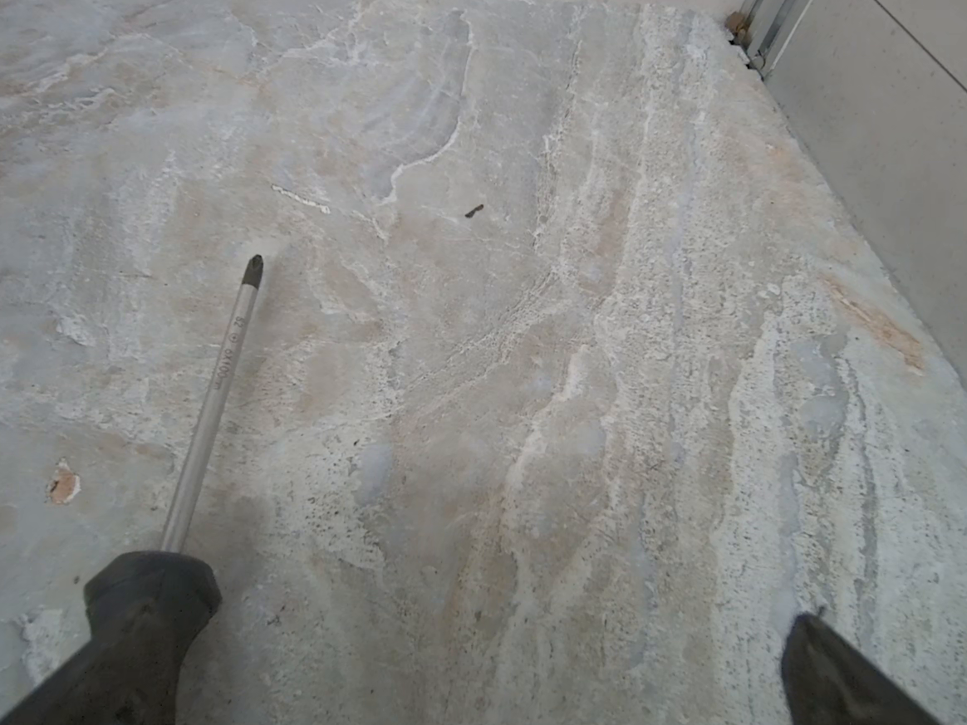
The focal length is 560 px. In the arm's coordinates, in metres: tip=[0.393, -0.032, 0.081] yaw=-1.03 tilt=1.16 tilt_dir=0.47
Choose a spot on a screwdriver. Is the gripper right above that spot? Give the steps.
Screwdriver: at (209, 422)
Where the gripper would land: (457, 689)
Offset right in the image ≈ -0.080 m
Offset up in the image ≈ 0.065 m
Image right, in the arm's axes = (cos(yaw), sin(yaw)) = (cos(-1.03), sin(-1.03)) = (0.515, -0.857)
Image up, in the arm's axes = (-sin(yaw), cos(yaw)) = (0.857, 0.515)
Move = offset right × image right + offset up × image up = -0.080 × (0.515, -0.857) + 0.065 × (0.857, 0.515) = (0.015, 0.102) m
New position = tip + move = (0.393, -0.032) + (0.015, 0.102) = (0.408, 0.070) m
Distance to move = √(0.015² + 0.102²) = 0.103 m
Lined up (within 0.02 m)? 0.103 ≥ 0.02, so no
